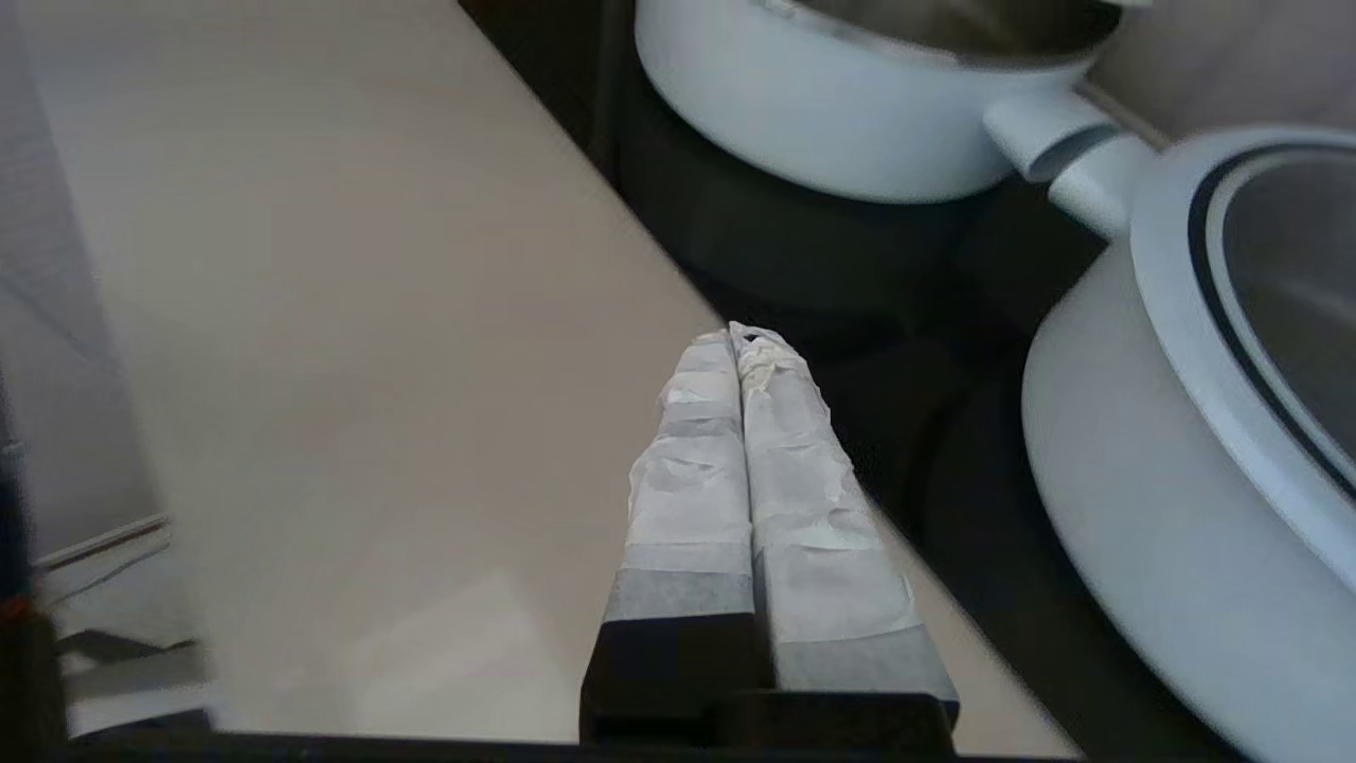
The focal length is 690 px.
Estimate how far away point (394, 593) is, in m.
0.270
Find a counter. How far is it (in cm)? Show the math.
Position in the image: (351, 319)
Opposite edges: (136, 416), (672, 264)
Span in pixels = sqrt((672 - 136)^2 + (416 - 264)^2) = 557 px
Actual span: about 26.5 cm
Distance = focal length * actual span / span in pixels = 690 * 26.5 / 557 = 32.8 cm
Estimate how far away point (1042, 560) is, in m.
0.319
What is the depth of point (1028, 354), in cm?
39.5
